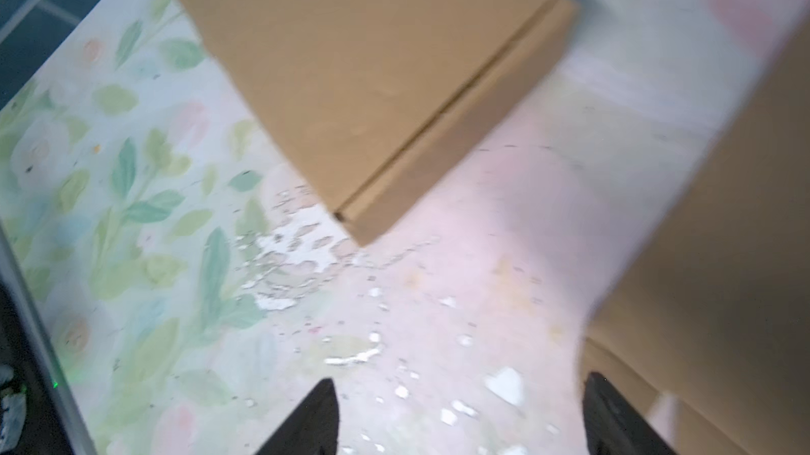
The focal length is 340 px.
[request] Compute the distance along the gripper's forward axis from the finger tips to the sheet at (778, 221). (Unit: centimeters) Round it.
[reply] About 9 cm
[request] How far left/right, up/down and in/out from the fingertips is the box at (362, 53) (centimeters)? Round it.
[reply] Left: 5 cm, then up: 7 cm, then forward: 14 cm
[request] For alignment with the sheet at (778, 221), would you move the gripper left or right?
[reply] Right
